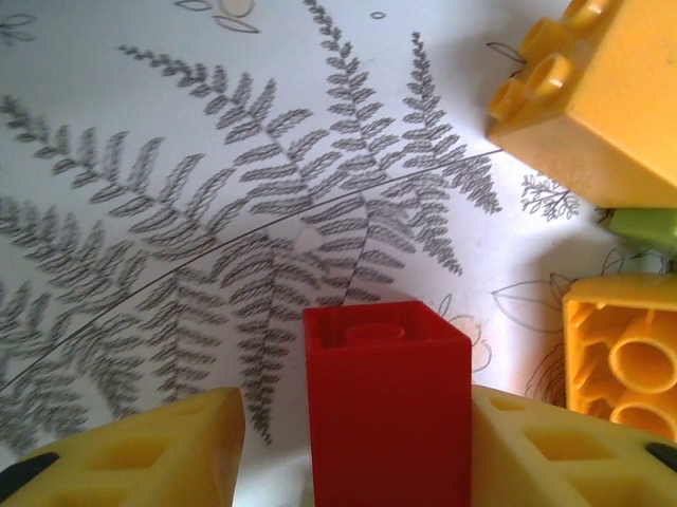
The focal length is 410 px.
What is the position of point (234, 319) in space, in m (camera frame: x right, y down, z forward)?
(-0.027, 0.016, 0.103)

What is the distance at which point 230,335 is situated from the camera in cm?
10.4

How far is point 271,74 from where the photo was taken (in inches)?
3.84

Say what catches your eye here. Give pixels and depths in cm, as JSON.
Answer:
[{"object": "tilted yellow brick", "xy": [598, 94], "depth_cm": 7.6}, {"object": "green brick", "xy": [645, 227], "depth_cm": 9.8}]

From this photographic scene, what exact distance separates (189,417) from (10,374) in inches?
2.21

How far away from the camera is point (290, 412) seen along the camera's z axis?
108 millimetres

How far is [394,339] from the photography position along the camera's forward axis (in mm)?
81

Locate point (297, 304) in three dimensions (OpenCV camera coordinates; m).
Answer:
(-0.011, 0.013, 0.105)

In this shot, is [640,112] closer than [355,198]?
Yes

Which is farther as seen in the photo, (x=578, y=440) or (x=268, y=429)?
(x=268, y=429)

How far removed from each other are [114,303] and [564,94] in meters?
0.109

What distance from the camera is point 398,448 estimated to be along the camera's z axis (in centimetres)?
7.8

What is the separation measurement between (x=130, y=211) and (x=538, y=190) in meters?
0.104

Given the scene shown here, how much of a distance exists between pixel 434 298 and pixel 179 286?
0.213ft

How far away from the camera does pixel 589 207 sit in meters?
0.112

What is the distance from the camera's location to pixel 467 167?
0.349 feet

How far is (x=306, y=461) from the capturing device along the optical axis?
0.110 m
